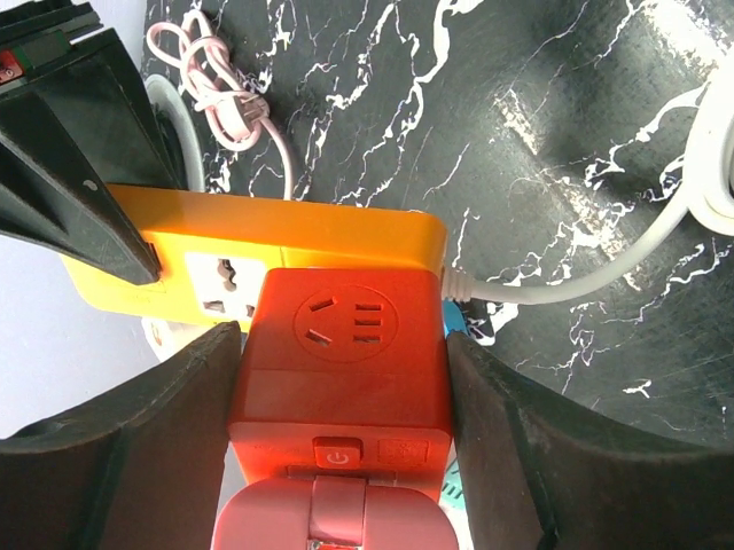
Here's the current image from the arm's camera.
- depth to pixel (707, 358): 22.7 centimetres
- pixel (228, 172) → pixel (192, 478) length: 48.0 centimetres
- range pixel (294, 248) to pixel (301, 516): 8.5 centimetres
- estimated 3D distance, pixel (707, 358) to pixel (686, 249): 5.1 centimetres
